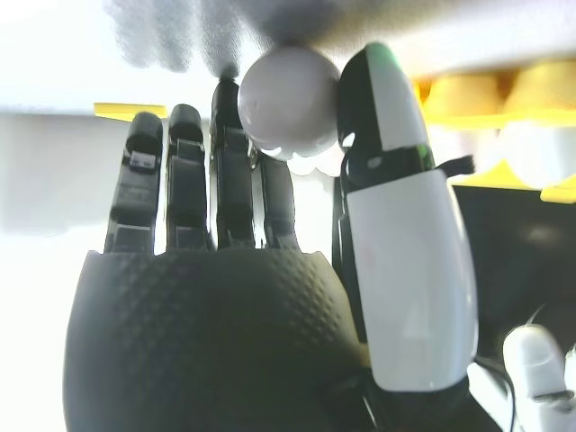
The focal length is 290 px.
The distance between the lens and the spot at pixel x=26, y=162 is 26.0 centimeters.
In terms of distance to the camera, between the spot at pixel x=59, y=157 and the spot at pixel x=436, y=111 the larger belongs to the spot at pixel x=59, y=157.
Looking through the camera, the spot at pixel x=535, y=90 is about 12.1 centimeters away.
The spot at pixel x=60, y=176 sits 28.2 centimeters from the camera.
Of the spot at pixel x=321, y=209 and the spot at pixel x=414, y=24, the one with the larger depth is the spot at pixel x=321, y=209.
